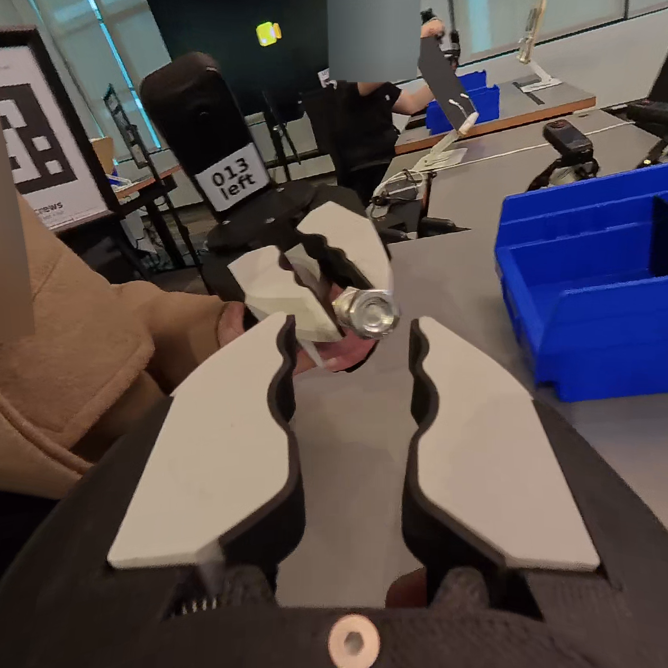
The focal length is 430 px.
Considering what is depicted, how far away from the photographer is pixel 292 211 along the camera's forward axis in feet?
0.806

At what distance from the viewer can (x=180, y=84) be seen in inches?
8.60

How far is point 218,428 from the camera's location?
0.282 feet

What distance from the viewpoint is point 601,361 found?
11.14 inches

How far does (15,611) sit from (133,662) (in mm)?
21

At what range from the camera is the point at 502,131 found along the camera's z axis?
1621mm

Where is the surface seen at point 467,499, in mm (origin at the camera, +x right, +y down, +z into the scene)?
(23, 28, 70)

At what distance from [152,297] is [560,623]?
0.378m

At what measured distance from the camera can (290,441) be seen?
8.2cm

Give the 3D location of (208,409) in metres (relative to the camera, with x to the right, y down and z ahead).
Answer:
(-0.026, 0.016, 0.091)

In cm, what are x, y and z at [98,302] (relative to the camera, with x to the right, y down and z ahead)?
(-15.7, -2.0, 29.4)

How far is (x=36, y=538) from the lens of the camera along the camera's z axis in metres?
0.067

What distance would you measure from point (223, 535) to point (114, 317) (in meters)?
0.275

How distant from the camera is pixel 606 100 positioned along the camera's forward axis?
4.222 metres

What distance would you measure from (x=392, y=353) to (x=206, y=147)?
10.23 inches

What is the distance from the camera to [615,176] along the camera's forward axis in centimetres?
39.9
